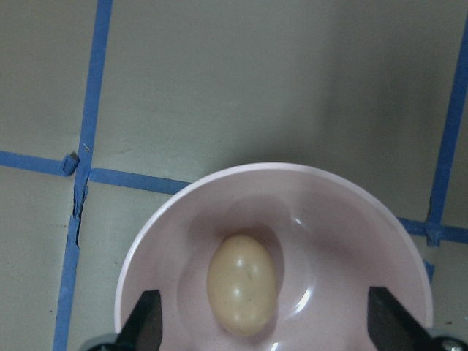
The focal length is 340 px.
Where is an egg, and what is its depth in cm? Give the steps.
Pixel: (241, 279)
Edges: (242, 235), (242, 335)
Apparent size = 335 - 235 = 100 px
Actual size: about 5.6 cm
Depth = focal length * actual size / apparent size = 340 * 5.6 / 100 = 19.0 cm
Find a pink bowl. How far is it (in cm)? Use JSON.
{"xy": [335, 243], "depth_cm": 20.5}
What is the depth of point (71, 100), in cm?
22.5
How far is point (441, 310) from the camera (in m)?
0.23
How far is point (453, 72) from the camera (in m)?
0.22
